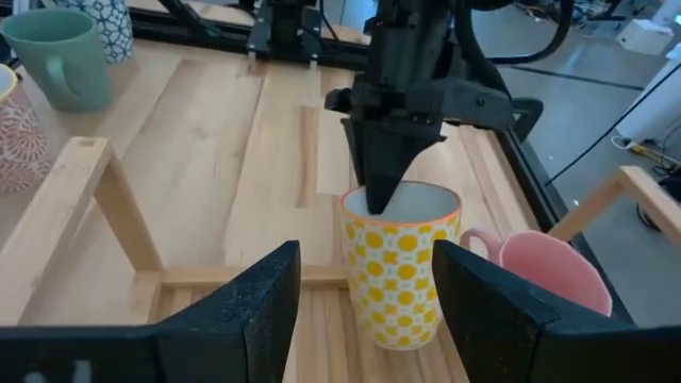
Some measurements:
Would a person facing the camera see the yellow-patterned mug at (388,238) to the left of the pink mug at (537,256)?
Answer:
no
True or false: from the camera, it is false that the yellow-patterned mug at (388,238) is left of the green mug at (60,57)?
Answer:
true
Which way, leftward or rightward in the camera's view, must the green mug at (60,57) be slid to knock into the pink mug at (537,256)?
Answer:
rightward
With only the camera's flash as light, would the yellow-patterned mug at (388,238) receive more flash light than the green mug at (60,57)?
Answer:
yes
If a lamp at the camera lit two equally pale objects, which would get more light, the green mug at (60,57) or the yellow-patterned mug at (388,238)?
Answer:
the yellow-patterned mug
